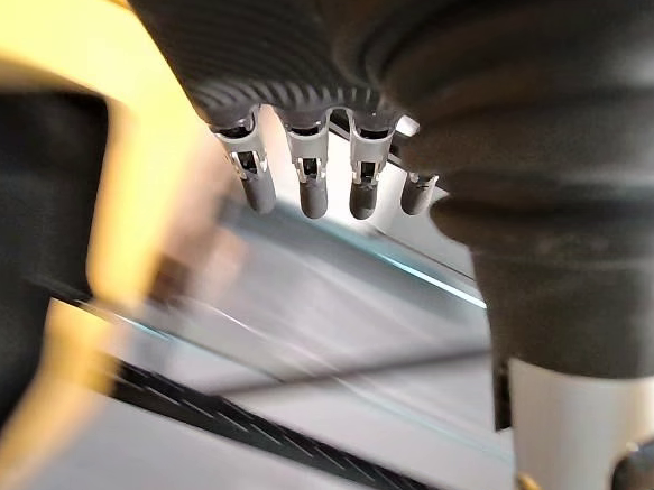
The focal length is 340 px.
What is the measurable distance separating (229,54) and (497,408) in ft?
0.30

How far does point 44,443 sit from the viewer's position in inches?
13.22

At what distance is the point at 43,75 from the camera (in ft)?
0.55

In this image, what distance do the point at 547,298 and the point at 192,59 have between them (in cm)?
8.2

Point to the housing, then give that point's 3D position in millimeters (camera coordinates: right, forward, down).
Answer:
[26,264], at (-177, 210, 12)

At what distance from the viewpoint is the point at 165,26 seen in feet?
0.22

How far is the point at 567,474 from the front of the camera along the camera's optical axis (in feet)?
0.18

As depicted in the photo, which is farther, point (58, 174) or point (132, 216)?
point (132, 216)

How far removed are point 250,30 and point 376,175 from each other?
0.385ft

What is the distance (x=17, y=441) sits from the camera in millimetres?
291

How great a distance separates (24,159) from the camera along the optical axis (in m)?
0.18

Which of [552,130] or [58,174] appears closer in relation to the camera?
[552,130]

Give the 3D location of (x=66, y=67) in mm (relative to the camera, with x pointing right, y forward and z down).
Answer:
(-124, 175, -85)

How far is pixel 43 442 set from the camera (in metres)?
0.34

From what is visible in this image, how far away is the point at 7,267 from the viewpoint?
19.8 centimetres

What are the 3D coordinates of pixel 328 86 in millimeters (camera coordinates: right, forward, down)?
(0, 80, -36)

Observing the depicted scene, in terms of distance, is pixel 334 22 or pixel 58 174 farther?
pixel 58 174
